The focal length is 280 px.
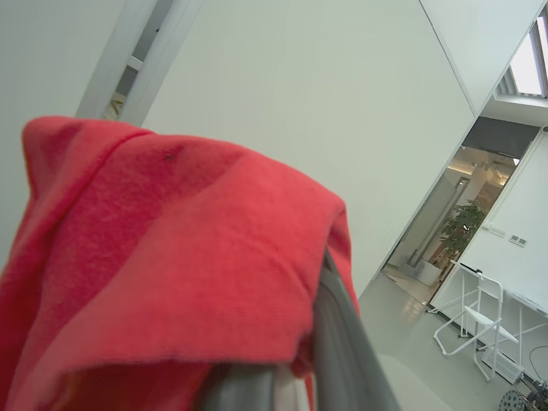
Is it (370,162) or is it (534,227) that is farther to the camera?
(534,227)

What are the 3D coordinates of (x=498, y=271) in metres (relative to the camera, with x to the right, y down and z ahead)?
(2.307, 0.672, 2.675)

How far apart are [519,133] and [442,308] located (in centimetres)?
223.9

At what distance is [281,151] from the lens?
0.627 meters

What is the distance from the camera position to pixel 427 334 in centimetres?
238.6

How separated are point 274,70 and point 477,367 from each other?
2881 mm

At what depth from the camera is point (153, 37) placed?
1.473ft

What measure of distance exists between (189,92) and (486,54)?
967mm

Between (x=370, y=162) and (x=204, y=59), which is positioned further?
(x=370, y=162)

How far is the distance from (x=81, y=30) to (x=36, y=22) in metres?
0.052

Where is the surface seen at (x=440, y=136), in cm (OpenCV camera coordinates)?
(55.2, -22.8, 90.9)

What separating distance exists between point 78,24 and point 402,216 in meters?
0.961

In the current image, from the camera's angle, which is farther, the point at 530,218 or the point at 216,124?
the point at 530,218

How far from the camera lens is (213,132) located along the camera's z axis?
1.784ft

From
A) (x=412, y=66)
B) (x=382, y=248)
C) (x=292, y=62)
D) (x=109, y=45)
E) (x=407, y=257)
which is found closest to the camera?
(x=109, y=45)

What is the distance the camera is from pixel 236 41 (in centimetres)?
50.2

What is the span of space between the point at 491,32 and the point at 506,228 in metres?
2.787

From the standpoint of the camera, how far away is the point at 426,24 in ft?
2.273

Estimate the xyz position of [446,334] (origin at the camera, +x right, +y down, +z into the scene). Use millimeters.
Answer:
(1726, 1286, 2599)

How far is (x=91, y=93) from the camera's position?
0.439 metres

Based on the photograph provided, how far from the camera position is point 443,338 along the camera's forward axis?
2.463 m

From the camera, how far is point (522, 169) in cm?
294.5

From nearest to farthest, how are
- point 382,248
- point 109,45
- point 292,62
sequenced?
point 109,45 < point 292,62 < point 382,248
